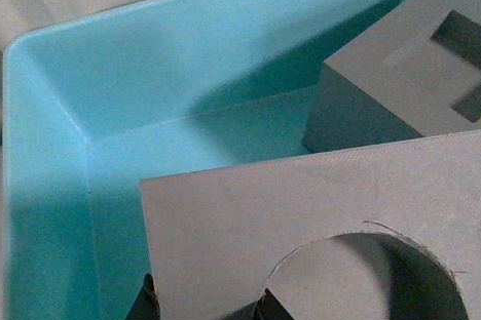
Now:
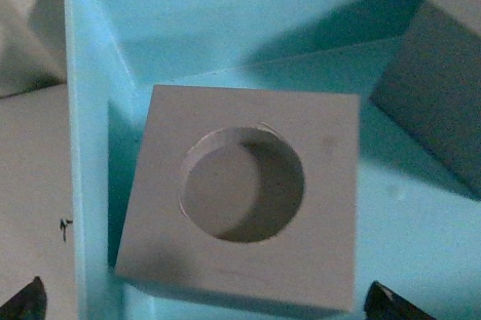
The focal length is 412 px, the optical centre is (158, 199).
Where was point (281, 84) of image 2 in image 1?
[222, 133]
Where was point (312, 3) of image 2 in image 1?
[240, 62]
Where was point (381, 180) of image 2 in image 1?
hidden
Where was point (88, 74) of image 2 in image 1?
[27, 142]
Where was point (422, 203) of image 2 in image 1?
hidden
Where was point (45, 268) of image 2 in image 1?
hidden
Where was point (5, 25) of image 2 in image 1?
out of view
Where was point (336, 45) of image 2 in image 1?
[272, 95]
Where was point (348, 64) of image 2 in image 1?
[284, 111]
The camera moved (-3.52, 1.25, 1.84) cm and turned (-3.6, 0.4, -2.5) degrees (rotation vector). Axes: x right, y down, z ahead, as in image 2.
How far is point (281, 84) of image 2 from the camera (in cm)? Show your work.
Same point in image 1: (222, 133)
Lens distortion: small
With the camera's turn undone = (222, 133) rotated by (3.6, -0.4, 2.5) degrees = (223, 109)
Disparity in x = 223 - 281 = -58 px
Pixels from centre = 223 - 158 = 65 px
Depth = (focal length × move right - pixels from centre × move ahead) / disparity = (412 × (-3.52) - 65 × 1.84) / (-58) = (-1450.24 - 119.6) / (-58) = -1569.84 / (-58) = 27.1 cm
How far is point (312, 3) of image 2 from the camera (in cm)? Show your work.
Same point in image 1: (240, 62)
Lens distortion: small
With the camera's turn undone = (240, 62) rotated by (3.6, -0.4, 2.5) degrees = (245, 37)
Disparity in x = 245 - 312 = -67 px
Pixels from centre = 245 - 158 = 87 px
Depth = (focal length × move right - pixels from centre × move ahead) / disparity = (412 × (-3.52) - 87 × 1.84) / (-67) = (-1450.24 - 160.08) / (-67) = -1610.32 / (-67) = 24.0 cm
